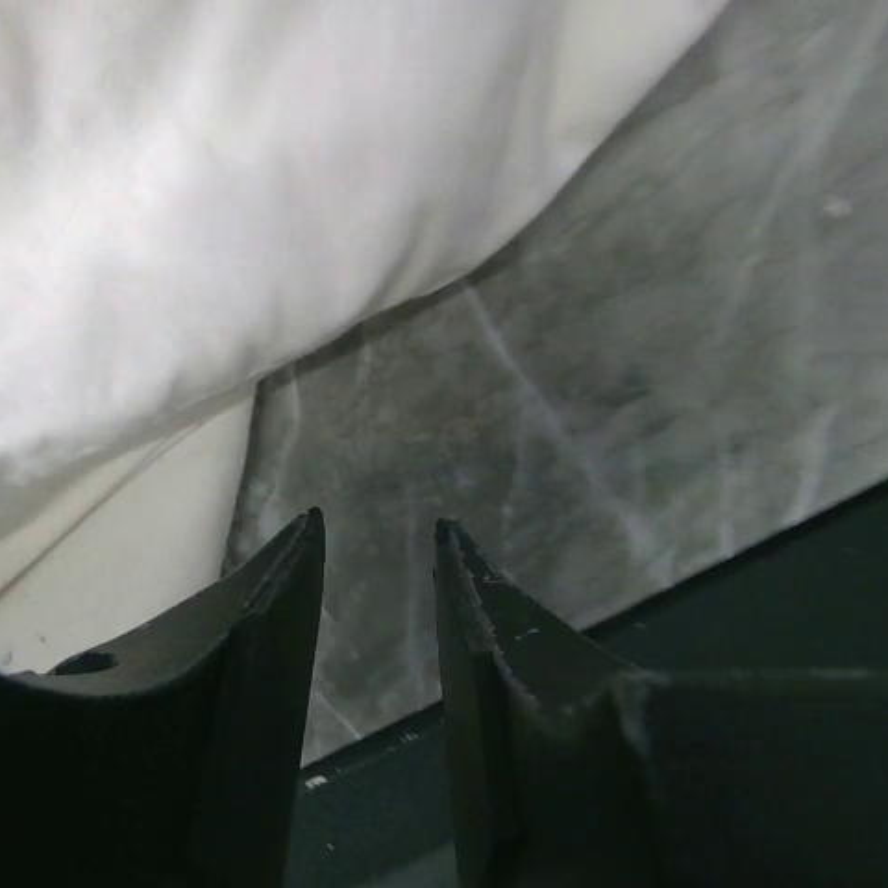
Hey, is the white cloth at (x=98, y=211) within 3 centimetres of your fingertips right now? No.
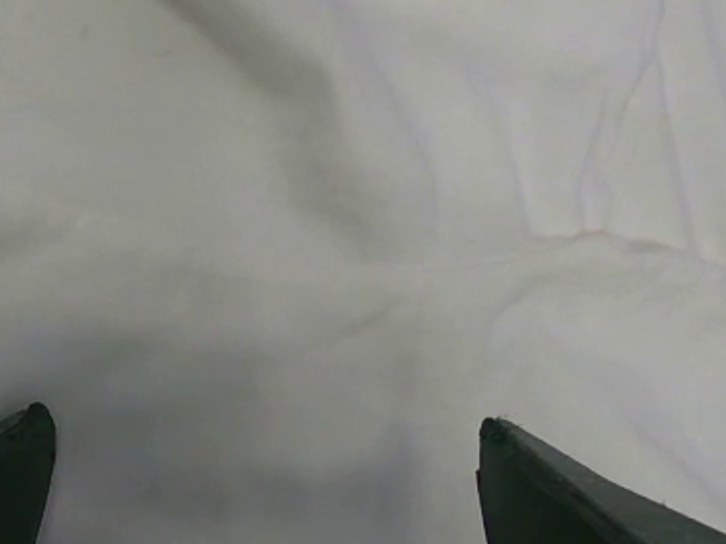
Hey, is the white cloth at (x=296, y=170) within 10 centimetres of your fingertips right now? Yes.
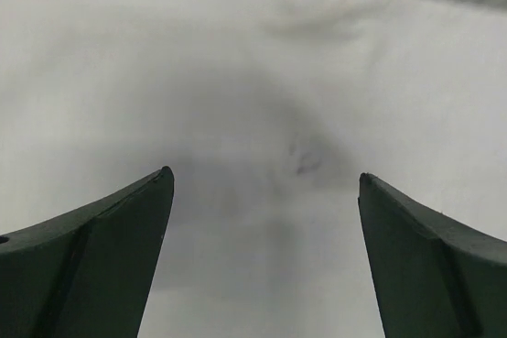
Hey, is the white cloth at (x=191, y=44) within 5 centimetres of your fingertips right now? No.
